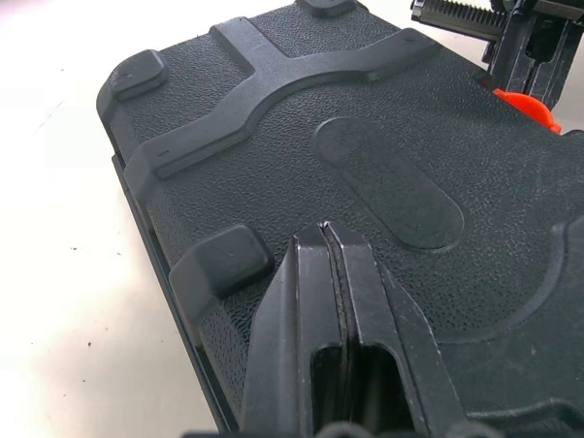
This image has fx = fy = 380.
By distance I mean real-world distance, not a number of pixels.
The direct distance between pixel (393, 52) and pixel (137, 344) works out to 6.1 in.
In camera coordinates, pixel (551, 206) has a depth of 4.4 in.
The nearer to the camera, of pixel (393, 52) and pixel (267, 344), is pixel (267, 344).
The distance separating pixel (551, 206) and pixel (366, 249) is roughly 2.8 in.
Seen from the camera, pixel (50, 373) lies at a depth of 5.7 in.
